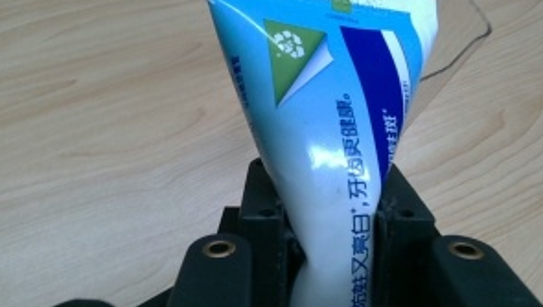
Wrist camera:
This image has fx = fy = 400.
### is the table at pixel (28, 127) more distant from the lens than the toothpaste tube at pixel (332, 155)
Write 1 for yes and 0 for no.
1

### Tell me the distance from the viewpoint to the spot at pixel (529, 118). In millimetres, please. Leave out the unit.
328

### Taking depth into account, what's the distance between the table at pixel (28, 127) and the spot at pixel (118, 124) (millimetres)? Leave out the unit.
57

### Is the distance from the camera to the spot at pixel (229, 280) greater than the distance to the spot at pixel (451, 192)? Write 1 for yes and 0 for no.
0

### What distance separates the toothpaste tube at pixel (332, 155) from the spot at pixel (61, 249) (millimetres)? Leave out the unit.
212

